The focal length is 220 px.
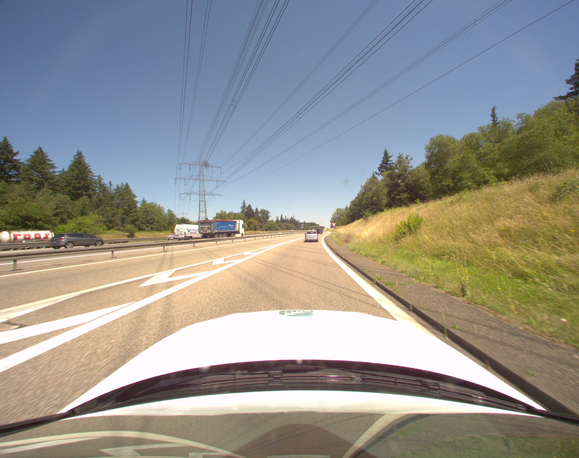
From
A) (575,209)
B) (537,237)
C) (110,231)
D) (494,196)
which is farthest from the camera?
(110,231)

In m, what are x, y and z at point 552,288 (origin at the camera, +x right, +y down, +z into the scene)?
(5.26, 1.21, 4.40)

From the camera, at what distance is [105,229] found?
71555 mm

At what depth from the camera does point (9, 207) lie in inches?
2245

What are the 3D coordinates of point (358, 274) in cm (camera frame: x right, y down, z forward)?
(221, 157, 733)

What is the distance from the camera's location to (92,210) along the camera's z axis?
79068 mm

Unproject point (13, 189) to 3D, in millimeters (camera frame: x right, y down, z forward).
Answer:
(-77892, -10471, 60223)

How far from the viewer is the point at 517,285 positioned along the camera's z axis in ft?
14.3

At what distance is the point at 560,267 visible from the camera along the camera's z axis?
4.60 metres

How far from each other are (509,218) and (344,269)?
19.0ft

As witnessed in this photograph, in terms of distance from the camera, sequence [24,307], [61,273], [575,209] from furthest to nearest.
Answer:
[61,273] → [575,209] → [24,307]

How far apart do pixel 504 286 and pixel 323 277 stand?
4.22 meters

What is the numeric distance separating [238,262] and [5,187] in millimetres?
91412

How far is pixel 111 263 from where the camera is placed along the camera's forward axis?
10.3 metres

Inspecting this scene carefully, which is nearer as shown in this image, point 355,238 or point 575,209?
point 575,209

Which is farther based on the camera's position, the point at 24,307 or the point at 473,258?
the point at 473,258

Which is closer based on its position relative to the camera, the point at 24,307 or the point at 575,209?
the point at 24,307

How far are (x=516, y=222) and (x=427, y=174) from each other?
3420 centimetres

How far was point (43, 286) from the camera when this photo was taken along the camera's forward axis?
19.8 feet

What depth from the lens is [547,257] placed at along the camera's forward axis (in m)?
4.80

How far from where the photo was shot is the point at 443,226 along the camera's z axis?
10.3 metres

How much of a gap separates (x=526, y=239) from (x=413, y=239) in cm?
545

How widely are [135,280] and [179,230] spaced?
28.3m
